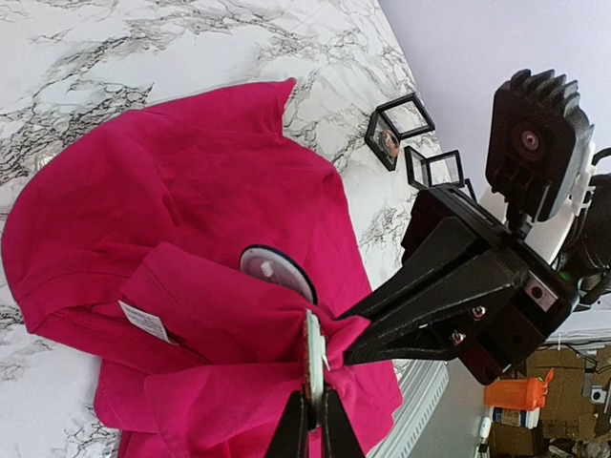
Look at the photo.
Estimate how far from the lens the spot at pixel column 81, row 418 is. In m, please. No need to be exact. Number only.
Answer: 0.15
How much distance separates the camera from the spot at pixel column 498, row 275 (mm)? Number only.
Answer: 119
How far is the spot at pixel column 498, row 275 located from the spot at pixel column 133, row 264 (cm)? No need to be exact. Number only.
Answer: 21
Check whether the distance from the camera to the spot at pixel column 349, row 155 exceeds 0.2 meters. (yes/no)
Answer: yes
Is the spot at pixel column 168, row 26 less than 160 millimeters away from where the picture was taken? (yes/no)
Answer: no
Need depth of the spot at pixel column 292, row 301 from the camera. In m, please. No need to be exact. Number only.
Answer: 0.11
